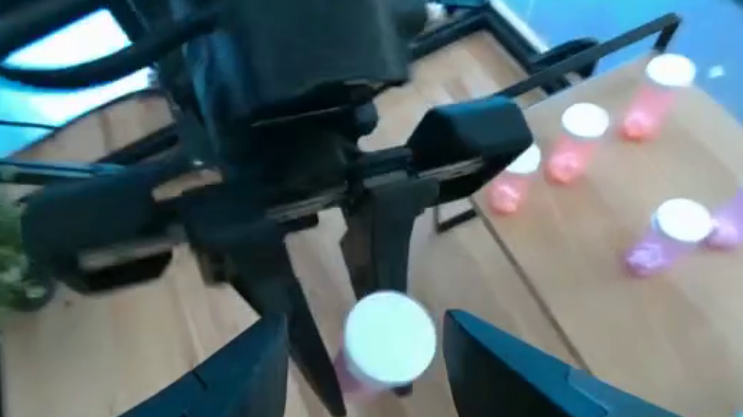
After a 90-degree clockwise rotation of the image, is the white cap at (x=388, y=344) positioned above or below the pink bottle at (x=671, y=68)?
Options: below | above
Answer: above
If the pink bottle at (x=671, y=68) were pushed toward the left edge of the photo, would it get horizontally farther from the white cap at (x=388, y=344)?
Options: yes | no
Answer: no
If the pink bottle at (x=671, y=68) gets picked up only if it is not closer to the camera than the white cap at (x=388, y=344), does the pink bottle at (x=671, y=68) get picked up?
Options: yes | no
Answer: yes
